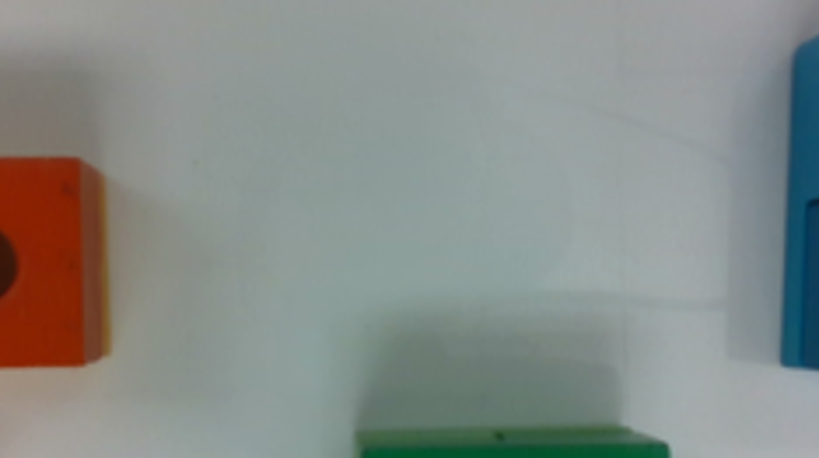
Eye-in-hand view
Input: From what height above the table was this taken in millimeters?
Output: Around 234 millimeters
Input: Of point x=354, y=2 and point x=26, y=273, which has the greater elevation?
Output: Point x=26, y=273
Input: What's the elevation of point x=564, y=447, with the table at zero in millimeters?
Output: Around 29 millimeters
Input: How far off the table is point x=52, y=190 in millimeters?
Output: Around 29 millimeters
